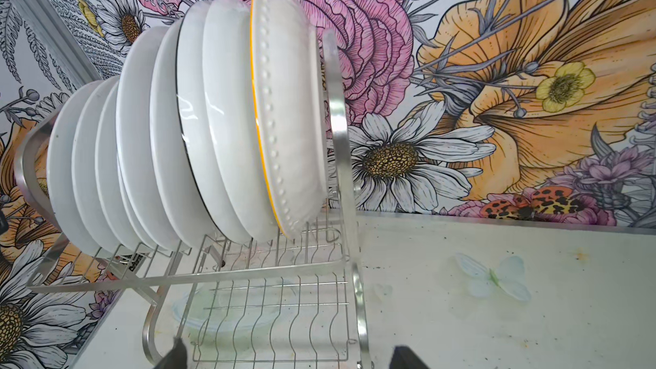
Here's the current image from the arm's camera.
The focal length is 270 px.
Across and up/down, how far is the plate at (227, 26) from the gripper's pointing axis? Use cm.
Shift 3.6 centimeters to the left and 10.5 centimeters up.
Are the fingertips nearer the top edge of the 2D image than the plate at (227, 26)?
No.
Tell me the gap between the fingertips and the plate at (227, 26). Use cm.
About 17.7 centimeters from the plate at (227, 26).
